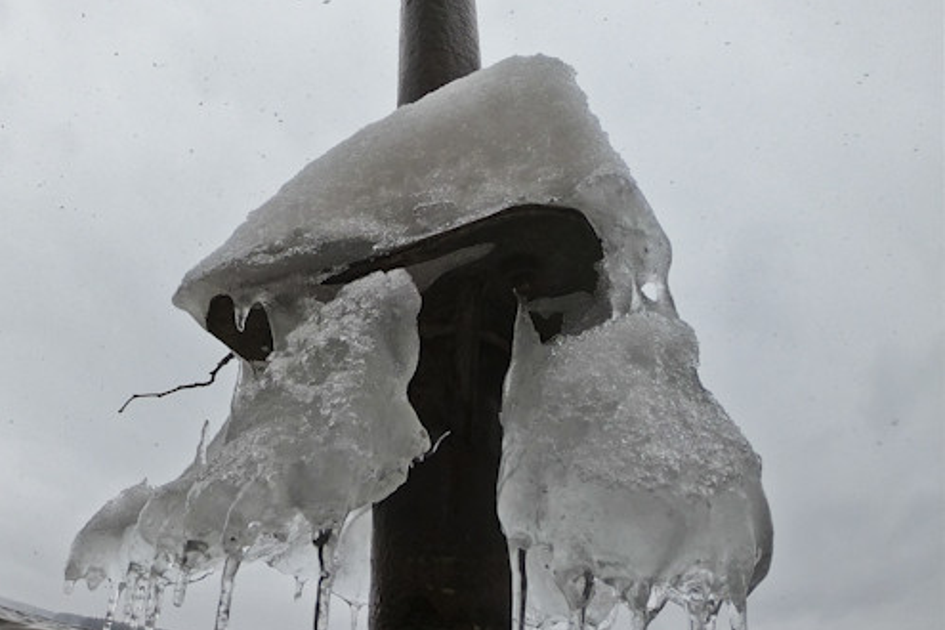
Find the depth of the icicle at (323, 577). No need to be exact. 102 cm.
What's the 3D distance the ice crust at (359, 434) to the icicle at (323, 577)? No need to be exact. 19 cm.
Camera-to-ice crust at (359, 434) range? No need to be exact. 92 cm.
